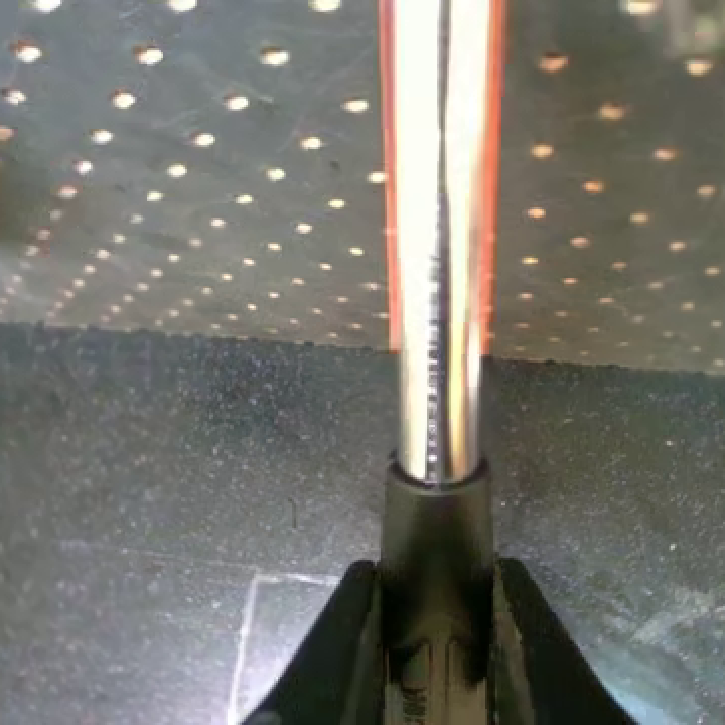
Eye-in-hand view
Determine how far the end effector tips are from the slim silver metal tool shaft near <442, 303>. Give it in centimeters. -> 4.5 centimeters
